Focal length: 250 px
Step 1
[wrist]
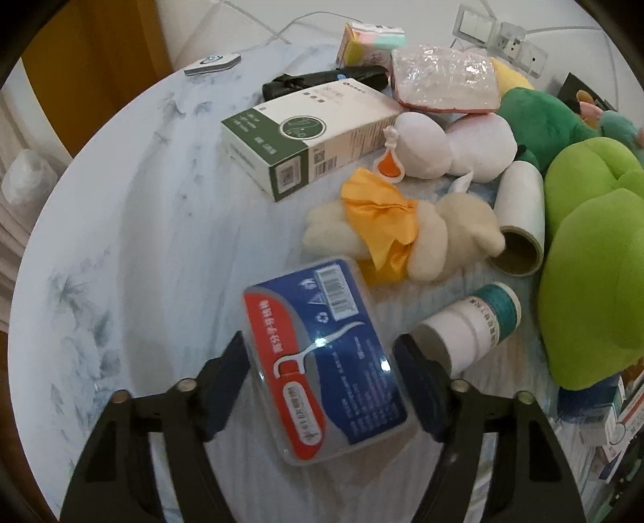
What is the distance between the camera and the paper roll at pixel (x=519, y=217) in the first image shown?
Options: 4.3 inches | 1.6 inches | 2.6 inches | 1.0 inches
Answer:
4.3 inches
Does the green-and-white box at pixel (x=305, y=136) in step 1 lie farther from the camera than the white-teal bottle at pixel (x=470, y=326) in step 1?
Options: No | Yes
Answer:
Yes
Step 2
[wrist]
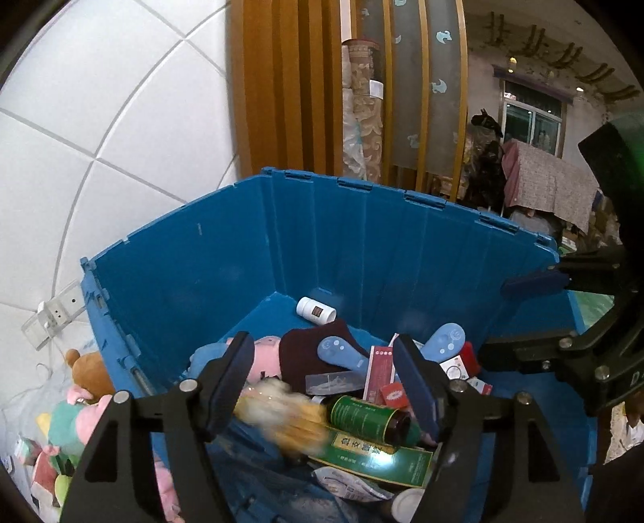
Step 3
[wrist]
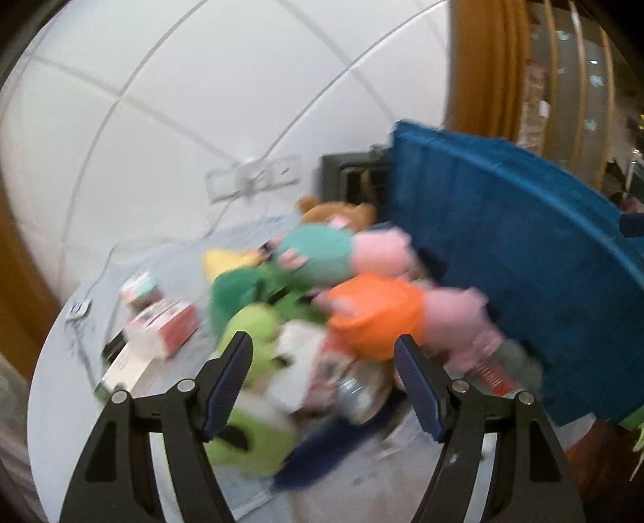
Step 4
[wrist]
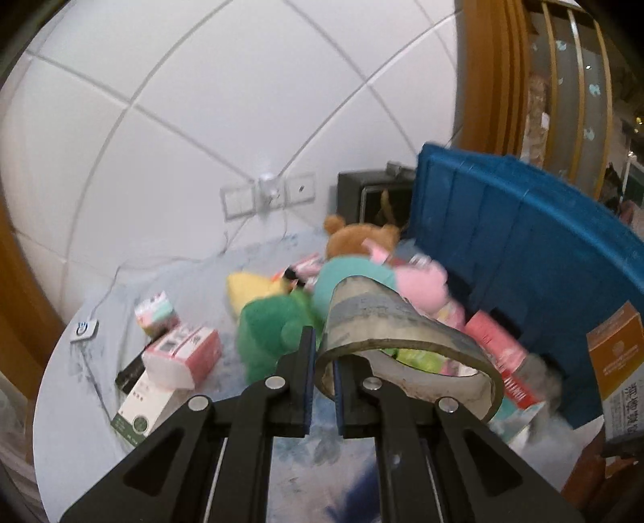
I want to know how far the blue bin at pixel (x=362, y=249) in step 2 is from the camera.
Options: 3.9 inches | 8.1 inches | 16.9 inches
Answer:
16.9 inches
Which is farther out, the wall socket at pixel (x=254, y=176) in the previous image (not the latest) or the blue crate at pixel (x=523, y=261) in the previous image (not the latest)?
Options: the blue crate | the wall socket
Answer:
the wall socket
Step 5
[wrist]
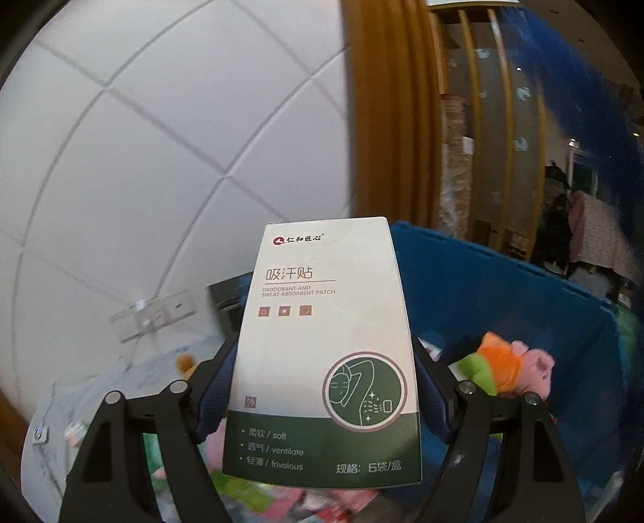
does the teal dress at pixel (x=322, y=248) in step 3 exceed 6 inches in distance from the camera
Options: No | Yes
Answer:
Yes
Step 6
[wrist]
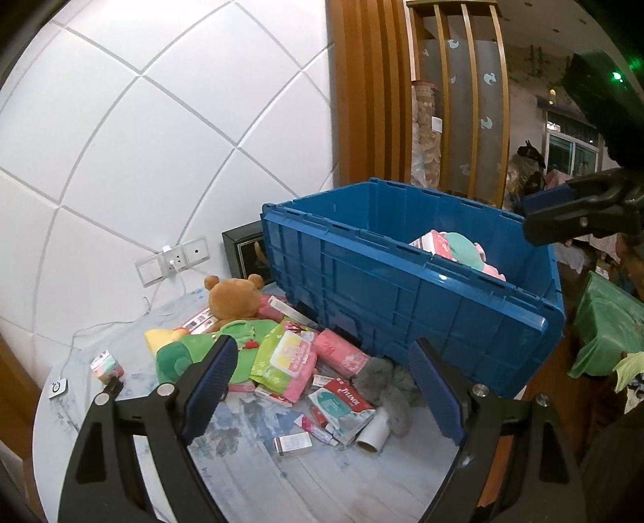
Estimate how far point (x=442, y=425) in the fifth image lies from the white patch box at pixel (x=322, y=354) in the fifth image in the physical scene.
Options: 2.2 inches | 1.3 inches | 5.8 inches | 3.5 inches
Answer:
2.2 inches
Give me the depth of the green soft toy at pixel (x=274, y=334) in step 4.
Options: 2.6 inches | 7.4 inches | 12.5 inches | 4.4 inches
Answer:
12.5 inches
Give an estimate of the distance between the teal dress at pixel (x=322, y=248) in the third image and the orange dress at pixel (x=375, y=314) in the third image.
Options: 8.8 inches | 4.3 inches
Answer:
4.3 inches
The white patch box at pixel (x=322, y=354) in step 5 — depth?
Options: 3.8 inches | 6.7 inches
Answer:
3.8 inches
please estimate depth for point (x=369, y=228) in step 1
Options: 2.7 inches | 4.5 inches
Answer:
4.5 inches
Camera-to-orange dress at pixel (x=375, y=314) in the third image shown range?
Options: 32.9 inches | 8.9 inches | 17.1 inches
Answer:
8.9 inches
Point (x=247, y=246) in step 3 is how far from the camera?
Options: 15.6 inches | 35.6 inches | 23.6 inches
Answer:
23.6 inches
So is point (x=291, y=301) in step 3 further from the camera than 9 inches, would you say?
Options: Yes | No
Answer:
Yes
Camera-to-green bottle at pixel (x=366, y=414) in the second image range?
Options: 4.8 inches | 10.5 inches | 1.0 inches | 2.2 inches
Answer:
10.5 inches
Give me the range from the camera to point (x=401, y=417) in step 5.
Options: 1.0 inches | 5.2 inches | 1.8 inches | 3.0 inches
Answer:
3.0 inches
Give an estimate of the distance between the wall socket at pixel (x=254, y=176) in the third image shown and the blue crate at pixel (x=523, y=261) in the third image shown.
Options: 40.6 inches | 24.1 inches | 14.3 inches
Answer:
24.1 inches
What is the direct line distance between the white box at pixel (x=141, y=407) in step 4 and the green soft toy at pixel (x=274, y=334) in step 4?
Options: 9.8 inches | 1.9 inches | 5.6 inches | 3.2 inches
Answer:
9.8 inches
